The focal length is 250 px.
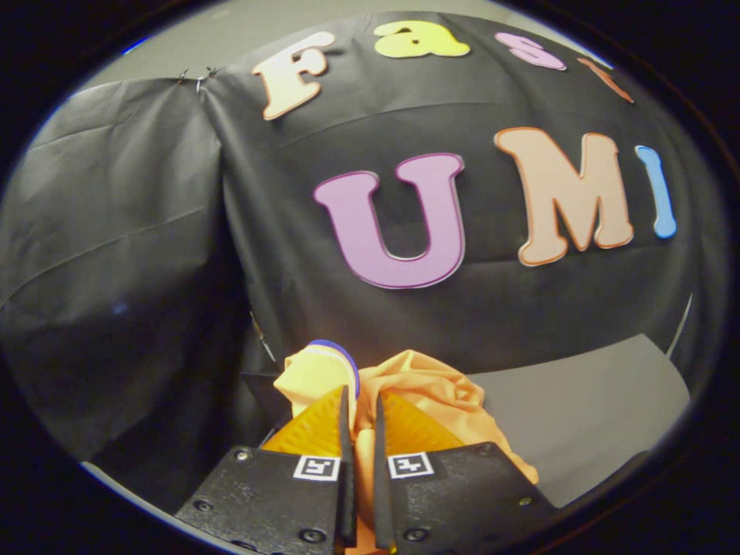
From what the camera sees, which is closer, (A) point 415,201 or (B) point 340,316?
(A) point 415,201

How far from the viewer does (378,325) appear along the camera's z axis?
0.590 m

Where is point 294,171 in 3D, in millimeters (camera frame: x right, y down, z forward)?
(-165, -273, 501)

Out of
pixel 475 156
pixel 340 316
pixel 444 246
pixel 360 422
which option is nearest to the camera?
pixel 360 422

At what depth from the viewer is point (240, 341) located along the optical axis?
1.704ft

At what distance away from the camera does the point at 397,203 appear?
477 mm

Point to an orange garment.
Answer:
[440,393]

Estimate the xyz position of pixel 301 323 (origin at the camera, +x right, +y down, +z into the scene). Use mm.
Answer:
(-177, 135, 623)

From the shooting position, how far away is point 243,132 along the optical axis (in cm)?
46.5

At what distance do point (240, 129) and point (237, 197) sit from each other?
21.7cm

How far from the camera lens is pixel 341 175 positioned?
48.0 cm

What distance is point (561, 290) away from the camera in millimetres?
418

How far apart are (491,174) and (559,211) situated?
152mm

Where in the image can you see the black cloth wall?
[120, 254]

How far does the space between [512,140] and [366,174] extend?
29.8cm

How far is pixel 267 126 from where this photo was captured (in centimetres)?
45.4

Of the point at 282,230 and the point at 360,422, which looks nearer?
the point at 360,422

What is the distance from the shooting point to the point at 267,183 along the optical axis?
1.691ft

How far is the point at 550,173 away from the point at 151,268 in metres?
0.750
